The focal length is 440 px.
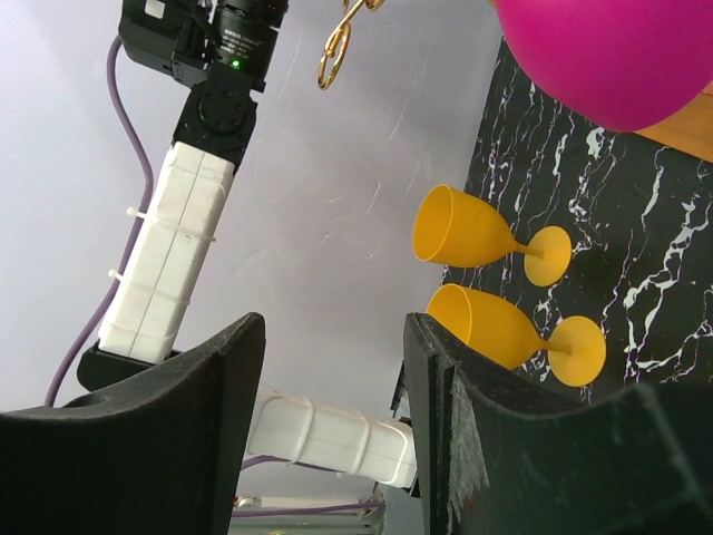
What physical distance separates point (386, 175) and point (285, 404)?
1.476 ft

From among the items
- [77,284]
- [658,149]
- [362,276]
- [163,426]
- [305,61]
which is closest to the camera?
[163,426]

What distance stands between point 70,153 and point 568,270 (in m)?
0.66

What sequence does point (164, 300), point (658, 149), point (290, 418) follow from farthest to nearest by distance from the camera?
point (658, 149) > point (290, 418) > point (164, 300)

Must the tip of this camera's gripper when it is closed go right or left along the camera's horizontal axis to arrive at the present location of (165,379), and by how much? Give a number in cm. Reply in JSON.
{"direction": "left", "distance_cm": 3.0}

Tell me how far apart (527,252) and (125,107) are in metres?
0.57

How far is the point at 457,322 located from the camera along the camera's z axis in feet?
1.43

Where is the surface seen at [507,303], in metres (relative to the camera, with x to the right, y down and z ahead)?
(0.140, 0.030, 0.409)

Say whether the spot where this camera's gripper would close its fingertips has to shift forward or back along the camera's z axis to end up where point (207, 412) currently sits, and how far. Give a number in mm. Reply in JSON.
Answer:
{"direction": "back", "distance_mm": 60}

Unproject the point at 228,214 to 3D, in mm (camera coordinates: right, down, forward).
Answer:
(-194, -86, 662)

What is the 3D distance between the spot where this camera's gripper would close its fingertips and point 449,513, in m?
0.08

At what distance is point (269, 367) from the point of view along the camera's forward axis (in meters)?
0.72

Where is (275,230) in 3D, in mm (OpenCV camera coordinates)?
(-128, -65, 688)

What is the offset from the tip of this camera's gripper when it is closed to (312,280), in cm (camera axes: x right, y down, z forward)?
(-6.5, -0.3, 57.0)

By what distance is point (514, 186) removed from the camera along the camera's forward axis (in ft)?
2.04

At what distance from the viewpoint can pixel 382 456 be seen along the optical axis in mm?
424

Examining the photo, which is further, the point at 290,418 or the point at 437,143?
the point at 437,143

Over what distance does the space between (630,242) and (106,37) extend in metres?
0.69

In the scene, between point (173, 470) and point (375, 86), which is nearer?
point (173, 470)

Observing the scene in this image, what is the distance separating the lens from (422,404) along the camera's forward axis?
0.371ft

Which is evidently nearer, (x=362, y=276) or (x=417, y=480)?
(x=417, y=480)

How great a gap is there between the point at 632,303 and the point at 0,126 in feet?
2.53

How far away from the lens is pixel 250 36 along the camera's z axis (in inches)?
14.44

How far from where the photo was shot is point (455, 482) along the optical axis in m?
0.08

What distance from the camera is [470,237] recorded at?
449mm

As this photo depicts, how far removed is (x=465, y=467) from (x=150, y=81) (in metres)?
0.68

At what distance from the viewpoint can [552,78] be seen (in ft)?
0.73
